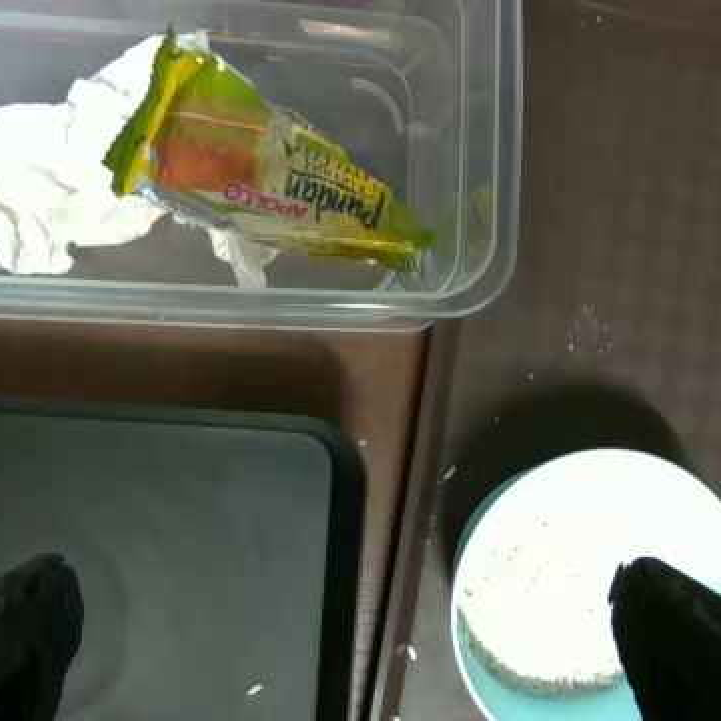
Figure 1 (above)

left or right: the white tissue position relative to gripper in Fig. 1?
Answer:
left
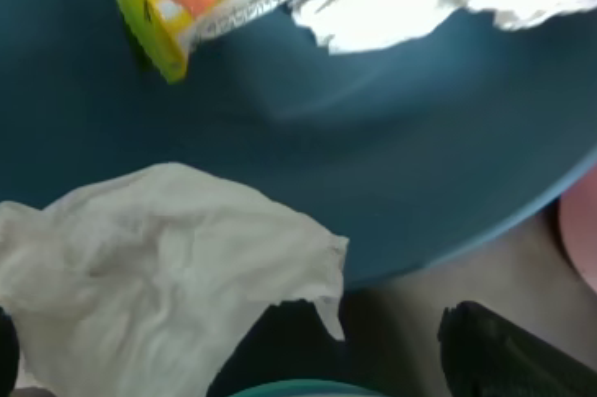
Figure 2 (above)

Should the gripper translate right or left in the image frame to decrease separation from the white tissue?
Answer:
left
